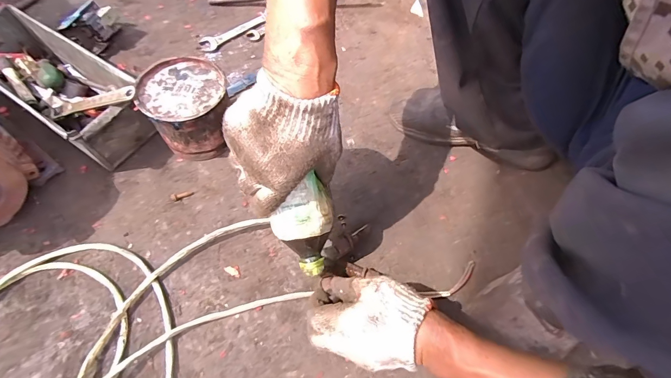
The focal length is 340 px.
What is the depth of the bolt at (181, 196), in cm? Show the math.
Edge pixels: (170, 197), (194, 192)
Physical size ≈ 3.8 cm
Size in pixels = √((194 - 170)² + (197 - 192)²) = 25 px
Distance from the camera = focal length · physical size / size in pixels = 340 · 3.8 / 25 = 51.7 cm
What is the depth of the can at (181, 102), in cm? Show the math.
Edge pixels: (185, 56), (185, 159)
Physical size ≈ 15.8 cm
Size in pixels = 159 - 56 = 103 px
Distance from the camera = focal length · physical size / size in pixels = 340 · 15.8 / 103 = 52.2 cm
